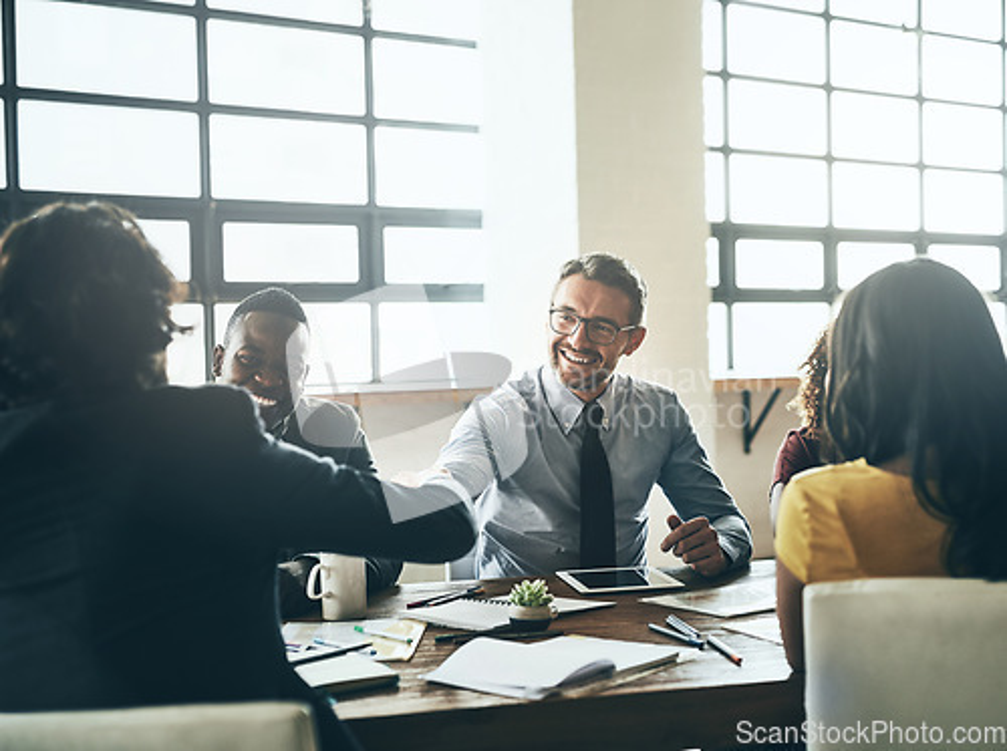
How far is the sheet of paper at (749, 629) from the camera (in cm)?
138.3
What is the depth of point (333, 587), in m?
1.453
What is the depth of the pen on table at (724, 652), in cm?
125.3
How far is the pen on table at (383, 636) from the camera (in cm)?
133.5
